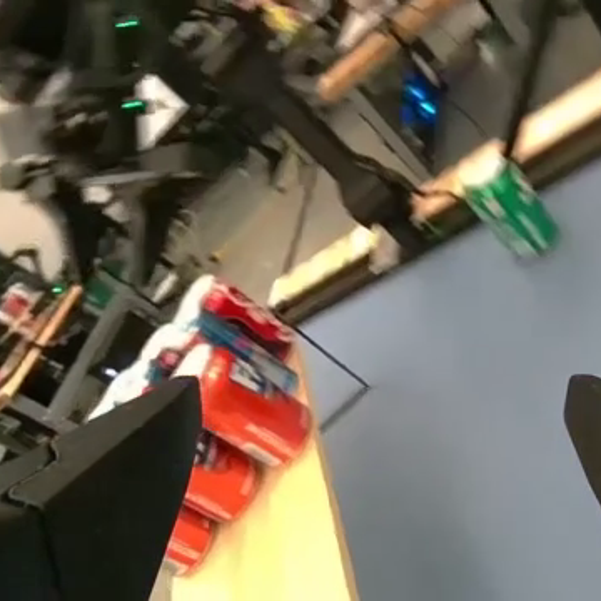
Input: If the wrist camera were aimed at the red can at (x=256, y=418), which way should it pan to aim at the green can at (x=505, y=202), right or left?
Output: right
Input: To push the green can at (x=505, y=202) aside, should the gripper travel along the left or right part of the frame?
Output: right
